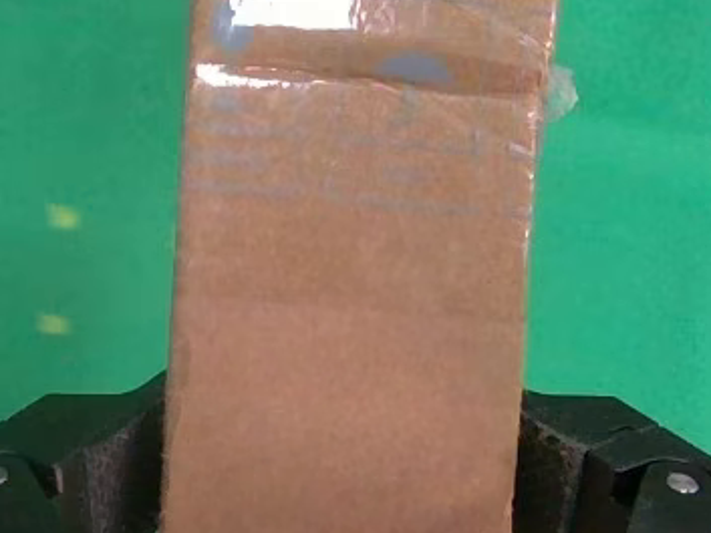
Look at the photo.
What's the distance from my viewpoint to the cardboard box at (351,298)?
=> about 12.3 cm
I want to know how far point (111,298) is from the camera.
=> about 49.0 cm
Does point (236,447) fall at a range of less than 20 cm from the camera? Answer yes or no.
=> yes
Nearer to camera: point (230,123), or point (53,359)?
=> point (230,123)
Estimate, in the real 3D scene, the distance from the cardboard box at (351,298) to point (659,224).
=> about 49.0 cm
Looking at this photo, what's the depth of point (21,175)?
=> about 49.2 cm
